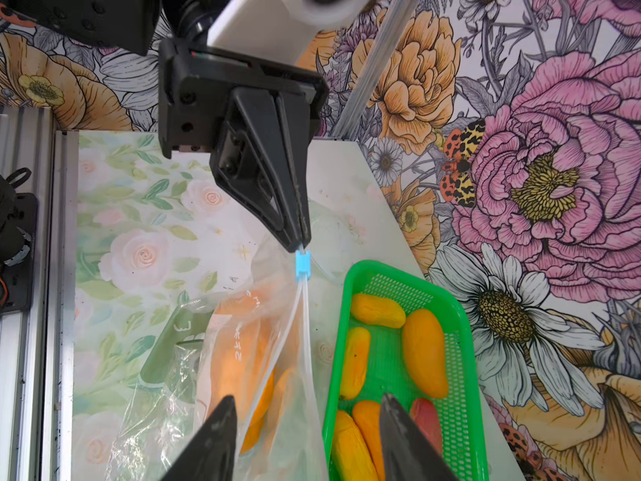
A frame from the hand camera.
Question: How far into the scene is the spot at (x=424, y=447), counting from the camera in cm?
Answer: 6.9 cm

Question: Tell me how far into the scene the spot at (x=534, y=288) sits, measured from the camera. [cm]
Answer: 49.4 cm

Question: Guess how far the spot at (x=3, y=62) is from the lens. [cm]
Answer: 45.1 cm

Question: Tell me the distance between the camera and the spot at (x=625, y=170). [cm]
Answer: 39.3 cm

Question: The spot at (x=602, y=367) or the spot at (x=214, y=23): which one is farther away from the camera?
Answer: The spot at (x=602, y=367)

Question: Measure the straight-line distance from the spot at (x=424, y=447) to the spot at (x=214, y=23). [cm]
Answer: 19.1 cm

Question: What's the distance to the spot at (x=140, y=198) from the camera position in cm?
Answer: 50.5 cm

